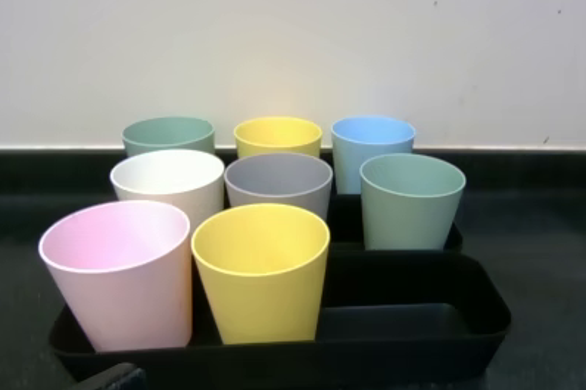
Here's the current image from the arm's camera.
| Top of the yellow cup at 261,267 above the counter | 89 millimetres. |
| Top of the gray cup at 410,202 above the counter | 89 millimetres. |
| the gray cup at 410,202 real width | 65 millimetres. |
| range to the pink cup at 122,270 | 225 millimetres. |
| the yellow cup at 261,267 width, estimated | 63 millimetres. |
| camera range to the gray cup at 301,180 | 362 millimetres. |
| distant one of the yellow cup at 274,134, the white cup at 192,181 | The yellow cup. |
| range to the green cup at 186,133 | 435 millimetres. |
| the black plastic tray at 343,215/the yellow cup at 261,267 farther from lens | The black plastic tray. |
